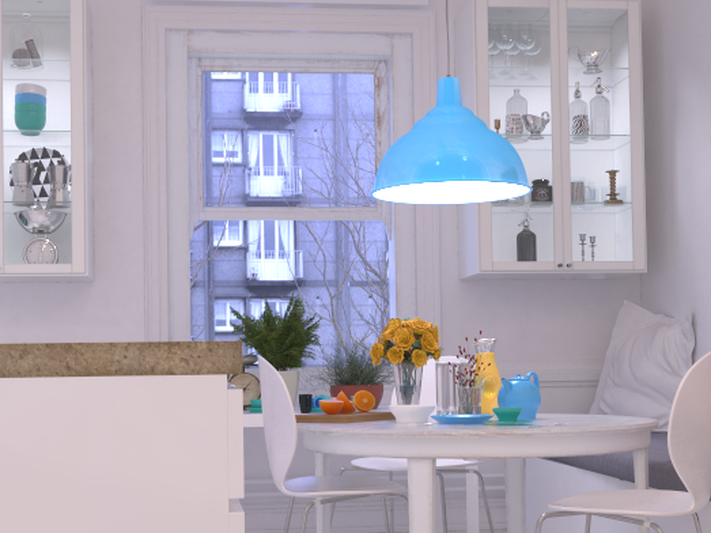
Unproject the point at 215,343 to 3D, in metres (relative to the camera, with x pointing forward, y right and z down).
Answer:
(1.61, -0.19, 0.10)

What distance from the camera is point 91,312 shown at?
5771 millimetres

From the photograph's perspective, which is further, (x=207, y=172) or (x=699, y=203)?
(x=207, y=172)

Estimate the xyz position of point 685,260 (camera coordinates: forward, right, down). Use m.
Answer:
(5.64, 1.53, -0.03)

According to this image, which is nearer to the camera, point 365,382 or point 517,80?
point 365,382

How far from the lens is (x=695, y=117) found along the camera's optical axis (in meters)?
5.56

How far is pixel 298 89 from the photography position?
6.16 m

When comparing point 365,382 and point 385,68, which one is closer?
point 365,382

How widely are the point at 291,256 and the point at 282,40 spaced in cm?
341

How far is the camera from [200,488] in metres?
1.59

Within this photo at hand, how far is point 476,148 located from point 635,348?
2.12 meters

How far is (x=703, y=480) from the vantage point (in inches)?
118

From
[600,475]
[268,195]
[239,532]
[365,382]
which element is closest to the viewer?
[239,532]

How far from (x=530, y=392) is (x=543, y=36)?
2486 mm

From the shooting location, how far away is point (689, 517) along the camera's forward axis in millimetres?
3790

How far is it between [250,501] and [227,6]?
95.7 inches

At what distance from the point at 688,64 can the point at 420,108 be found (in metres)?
1.29

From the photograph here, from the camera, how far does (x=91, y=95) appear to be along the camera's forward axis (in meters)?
5.82

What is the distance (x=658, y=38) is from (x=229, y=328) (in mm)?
4323

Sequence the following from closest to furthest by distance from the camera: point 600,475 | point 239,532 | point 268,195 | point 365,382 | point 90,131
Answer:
point 239,532 < point 600,475 < point 365,382 < point 90,131 < point 268,195

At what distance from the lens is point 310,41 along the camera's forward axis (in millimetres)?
6078

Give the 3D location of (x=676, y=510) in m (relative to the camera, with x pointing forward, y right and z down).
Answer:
(3.10, 0.82, 0.63)

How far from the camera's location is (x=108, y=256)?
19.1 feet
